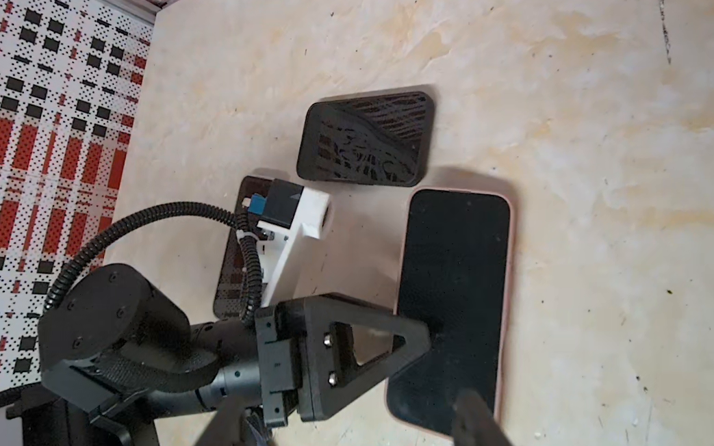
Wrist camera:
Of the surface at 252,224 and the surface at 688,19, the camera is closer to the surface at 688,19.
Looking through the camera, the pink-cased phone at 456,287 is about 32.3 cm away.
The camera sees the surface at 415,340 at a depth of 30.0 cm.
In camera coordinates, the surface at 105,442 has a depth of 31.0 cm.
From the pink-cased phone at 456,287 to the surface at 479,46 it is 17.3 cm.
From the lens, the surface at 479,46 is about 34.7 cm away.
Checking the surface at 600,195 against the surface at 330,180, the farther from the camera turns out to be the surface at 330,180.
